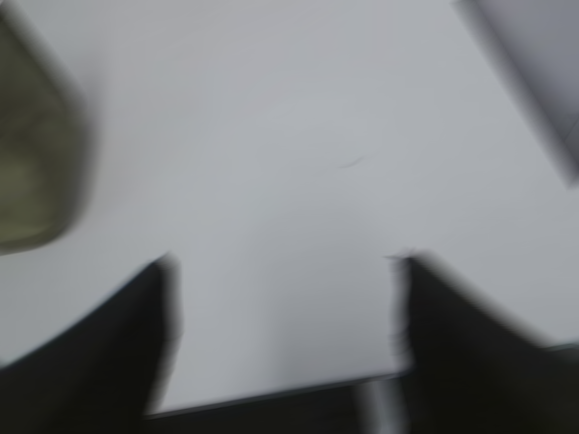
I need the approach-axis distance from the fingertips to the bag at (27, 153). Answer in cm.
I'd say 23.3 centimetres.
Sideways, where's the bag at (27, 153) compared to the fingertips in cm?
For the bag at (27, 153): 19.5 centimetres to the left.
